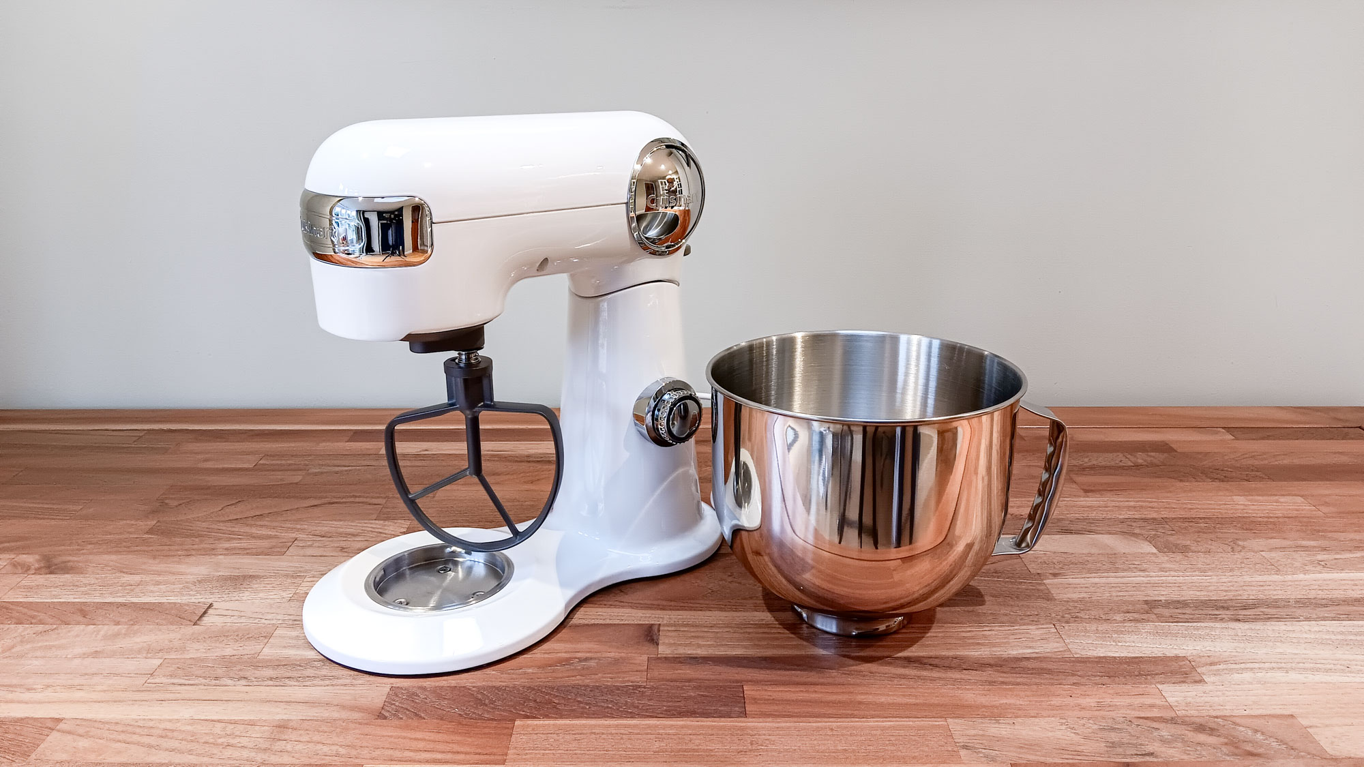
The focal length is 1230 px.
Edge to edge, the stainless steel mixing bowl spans 216 mm.
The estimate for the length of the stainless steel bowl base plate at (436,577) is 103 mm.
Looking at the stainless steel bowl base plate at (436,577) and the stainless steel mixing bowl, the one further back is the stainless steel bowl base plate.
